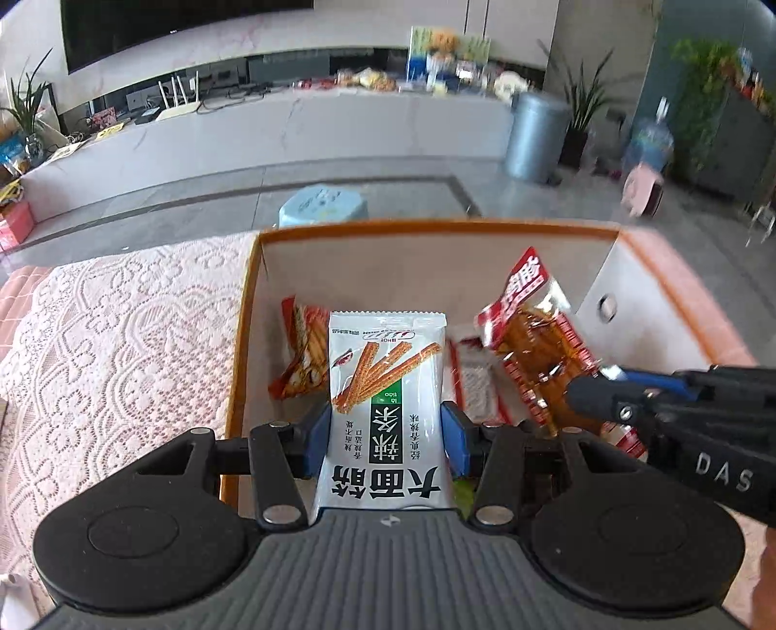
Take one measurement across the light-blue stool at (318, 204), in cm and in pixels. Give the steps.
Actual size ≈ 22.7 cm
Opposite edges: (280, 208), (364, 200)
Apparent size = sqrt((364 - 280)^2 + (208 - 200)^2) = 84 px
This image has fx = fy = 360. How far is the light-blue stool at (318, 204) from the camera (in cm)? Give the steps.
Distance from the camera = focal length * actual size / apparent size = 360 * 22.7 / 84 = 97.3 cm
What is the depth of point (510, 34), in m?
1.255
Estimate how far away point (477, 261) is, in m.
0.262
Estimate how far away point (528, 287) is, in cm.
18.5
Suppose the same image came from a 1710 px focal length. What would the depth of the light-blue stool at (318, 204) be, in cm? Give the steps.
Distance from the camera = focal length * actual size / apparent size = 1710 * 22.7 / 84 = 462.1 cm
